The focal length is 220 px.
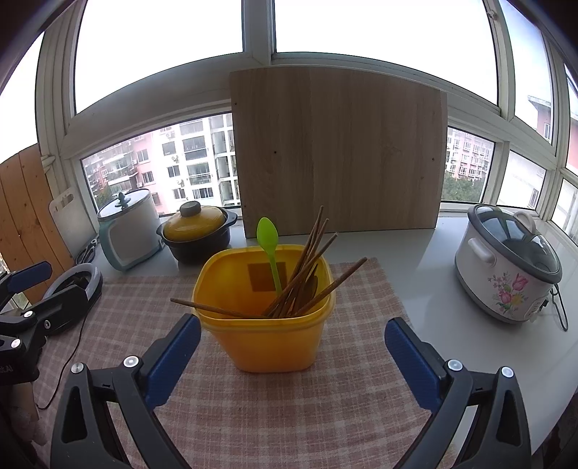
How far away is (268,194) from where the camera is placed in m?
0.503

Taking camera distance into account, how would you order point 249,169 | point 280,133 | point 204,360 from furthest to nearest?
point 249,169 > point 280,133 > point 204,360

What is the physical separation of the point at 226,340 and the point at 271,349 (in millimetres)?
48

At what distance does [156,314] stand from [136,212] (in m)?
0.253

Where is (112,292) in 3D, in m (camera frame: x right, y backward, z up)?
(-0.420, -0.391, -0.098)

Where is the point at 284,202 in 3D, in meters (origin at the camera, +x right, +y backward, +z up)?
(-0.014, -0.515, 0.114)

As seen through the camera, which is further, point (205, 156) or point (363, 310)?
point (205, 156)

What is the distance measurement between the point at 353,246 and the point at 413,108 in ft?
1.286

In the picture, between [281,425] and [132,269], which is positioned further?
[132,269]

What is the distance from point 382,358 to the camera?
0.913 ft

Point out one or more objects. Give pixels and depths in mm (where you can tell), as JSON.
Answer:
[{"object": "yellow plastic holder", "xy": [265, 310]}, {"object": "wooden board", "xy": [339, 150], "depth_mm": 460}, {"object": "flowered rice cooker", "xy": [506, 267]}, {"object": "green spoon", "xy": [268, 252], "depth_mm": 267}, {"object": "pink checked cloth", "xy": [252, 408], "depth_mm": 231}]

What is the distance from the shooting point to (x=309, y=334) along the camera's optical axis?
0.667ft

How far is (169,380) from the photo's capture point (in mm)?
70

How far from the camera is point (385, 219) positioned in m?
0.551

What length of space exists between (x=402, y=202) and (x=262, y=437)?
0.587 metres

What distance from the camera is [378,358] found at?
0.281 m

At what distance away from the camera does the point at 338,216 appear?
0.540 m

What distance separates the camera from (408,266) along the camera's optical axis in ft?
1.446
